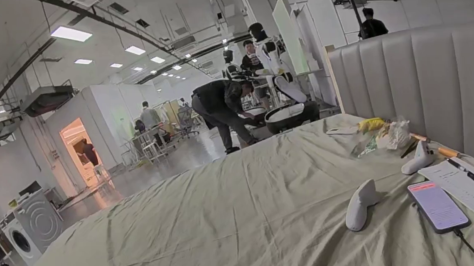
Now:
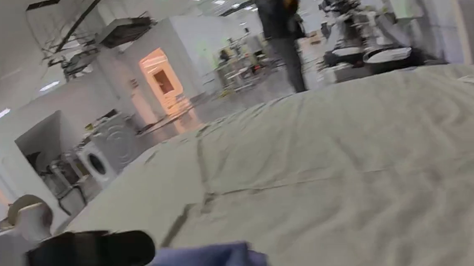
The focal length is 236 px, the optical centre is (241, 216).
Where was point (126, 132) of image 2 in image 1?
[48, 208]
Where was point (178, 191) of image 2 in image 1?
out of view
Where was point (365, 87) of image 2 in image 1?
[243, 159]
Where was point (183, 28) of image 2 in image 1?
[102, 98]
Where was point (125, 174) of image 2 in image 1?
[48, 253]
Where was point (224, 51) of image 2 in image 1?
[139, 121]
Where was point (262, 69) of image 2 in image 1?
[175, 136]
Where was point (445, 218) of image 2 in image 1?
[268, 263]
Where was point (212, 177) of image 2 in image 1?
[116, 254]
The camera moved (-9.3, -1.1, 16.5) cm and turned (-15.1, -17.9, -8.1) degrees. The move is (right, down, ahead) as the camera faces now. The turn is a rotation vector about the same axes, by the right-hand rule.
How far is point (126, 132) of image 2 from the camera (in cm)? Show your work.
Match in image 1: (48, 208)
Lens distortion: too large to triangulate
Depth by eye ≈ 263.2 cm
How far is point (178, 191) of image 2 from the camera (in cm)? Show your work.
Match in image 1: out of view, so can't triangulate
Depth by eye ≈ 62.7 cm
